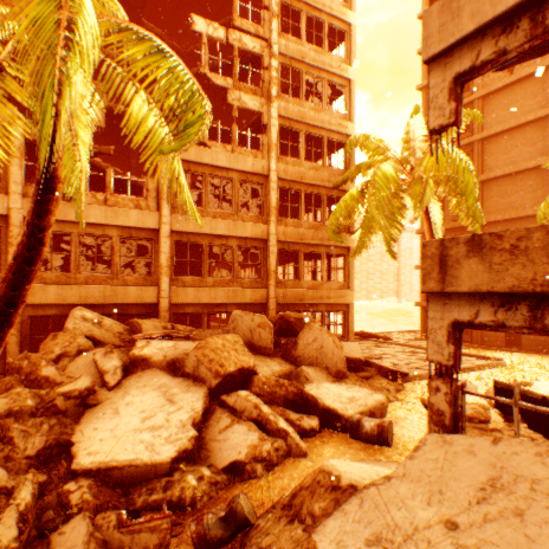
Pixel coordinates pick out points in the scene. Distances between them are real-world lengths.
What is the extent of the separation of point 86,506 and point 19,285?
15.6 ft

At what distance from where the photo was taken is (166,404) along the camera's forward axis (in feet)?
28.8

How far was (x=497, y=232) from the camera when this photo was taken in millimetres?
4090

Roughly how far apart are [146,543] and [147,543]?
18 millimetres

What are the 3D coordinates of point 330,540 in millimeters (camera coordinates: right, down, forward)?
(411, 1944, 2675)

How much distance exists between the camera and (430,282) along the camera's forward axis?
15.7 ft

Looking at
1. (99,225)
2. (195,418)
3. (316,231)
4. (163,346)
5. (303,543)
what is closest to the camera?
(303,543)

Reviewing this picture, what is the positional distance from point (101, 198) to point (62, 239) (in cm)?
767

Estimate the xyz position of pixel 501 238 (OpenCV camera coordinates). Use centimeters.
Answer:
(242, -38, 406)

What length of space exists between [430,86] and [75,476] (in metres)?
8.72

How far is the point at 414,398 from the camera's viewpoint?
12.1 m

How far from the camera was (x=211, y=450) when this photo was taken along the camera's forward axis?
779 centimetres

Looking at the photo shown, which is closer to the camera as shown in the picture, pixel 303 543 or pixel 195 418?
pixel 303 543

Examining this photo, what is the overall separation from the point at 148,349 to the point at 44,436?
12.8 feet

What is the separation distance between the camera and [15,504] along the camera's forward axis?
5353mm

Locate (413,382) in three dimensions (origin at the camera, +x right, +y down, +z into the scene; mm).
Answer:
(4978, 3900, 13355)

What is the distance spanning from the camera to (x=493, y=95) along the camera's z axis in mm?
27862

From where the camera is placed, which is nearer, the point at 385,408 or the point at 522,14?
the point at 522,14

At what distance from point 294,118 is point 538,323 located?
1722 centimetres

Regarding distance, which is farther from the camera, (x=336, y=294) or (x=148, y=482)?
(x=336, y=294)

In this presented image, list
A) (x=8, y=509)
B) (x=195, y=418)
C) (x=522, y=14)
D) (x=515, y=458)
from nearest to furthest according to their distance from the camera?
(x=515, y=458), (x=522, y=14), (x=8, y=509), (x=195, y=418)

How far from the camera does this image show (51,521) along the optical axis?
242 inches

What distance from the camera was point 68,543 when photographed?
538 centimetres
